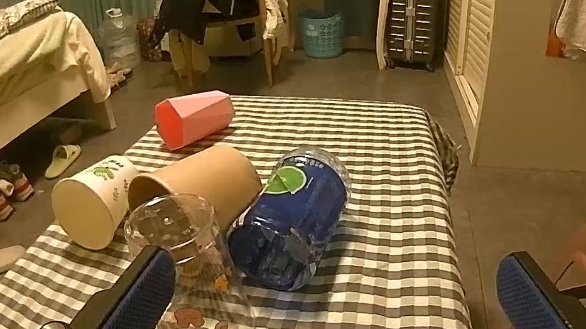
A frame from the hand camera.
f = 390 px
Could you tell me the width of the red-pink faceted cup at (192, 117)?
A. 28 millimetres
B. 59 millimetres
B

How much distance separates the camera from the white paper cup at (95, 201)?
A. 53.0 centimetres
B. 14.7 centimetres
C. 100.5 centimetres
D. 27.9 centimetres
D

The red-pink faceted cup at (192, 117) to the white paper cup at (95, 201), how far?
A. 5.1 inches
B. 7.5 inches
B

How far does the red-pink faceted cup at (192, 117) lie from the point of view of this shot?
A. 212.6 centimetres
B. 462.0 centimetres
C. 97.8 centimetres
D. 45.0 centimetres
D

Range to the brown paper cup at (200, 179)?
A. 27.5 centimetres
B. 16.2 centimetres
A

